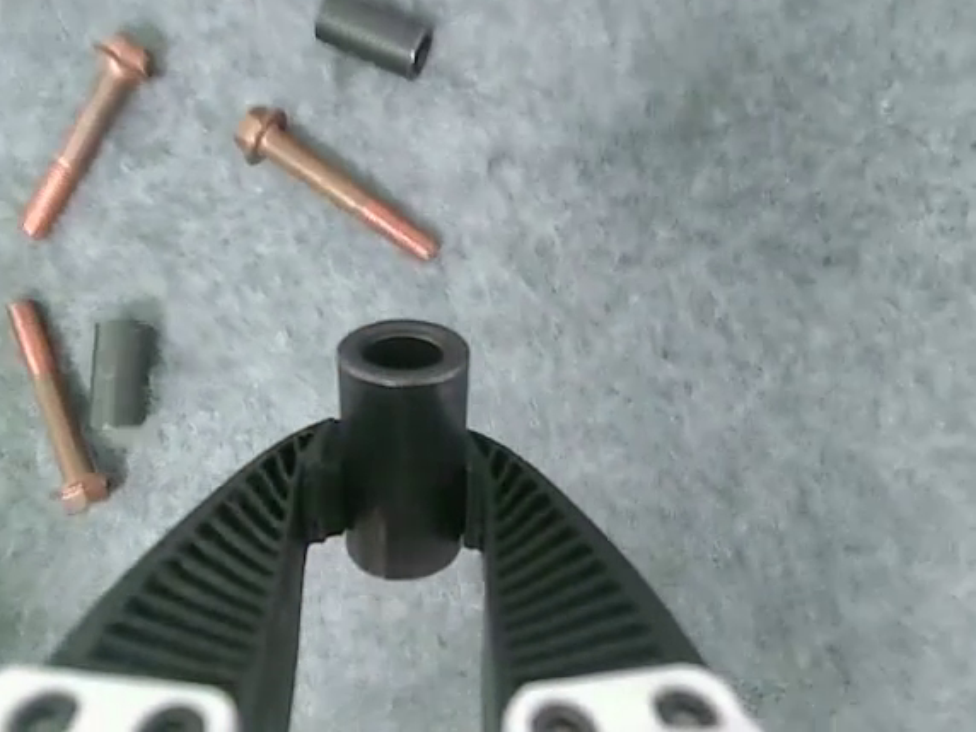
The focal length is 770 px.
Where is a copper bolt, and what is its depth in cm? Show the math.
Position in the image: (125, 62)
Opposite edges: (23, 217), (133, 43)
Apparent span = √((133 - 23)² + (217 - 43)²) = 206 px
Actual span ≈ 7.0 cm
Distance from the camera = focal length × actual span / apparent span = 770 × 7.0 / 206 = 26.2 cm
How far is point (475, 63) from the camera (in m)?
0.25
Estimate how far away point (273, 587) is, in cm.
9.3
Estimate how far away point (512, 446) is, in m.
0.25
